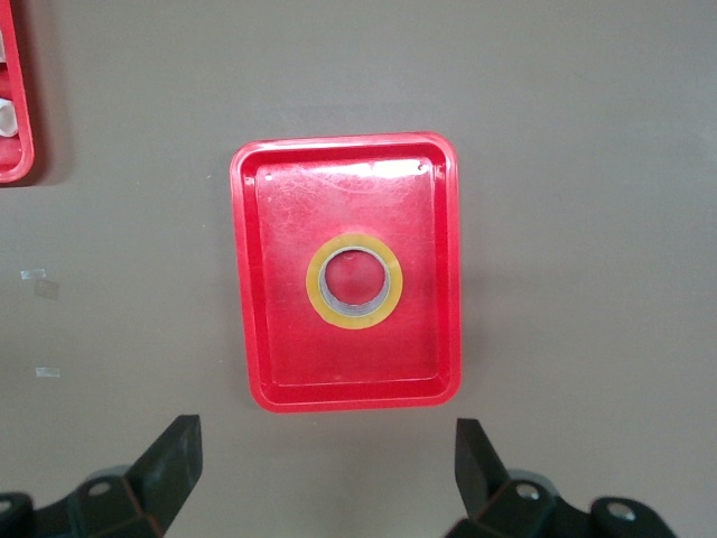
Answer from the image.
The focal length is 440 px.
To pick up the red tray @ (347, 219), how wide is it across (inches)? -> 10.3 inches
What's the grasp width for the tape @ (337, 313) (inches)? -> 4.4 inches
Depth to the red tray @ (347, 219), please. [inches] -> 21.1 inches
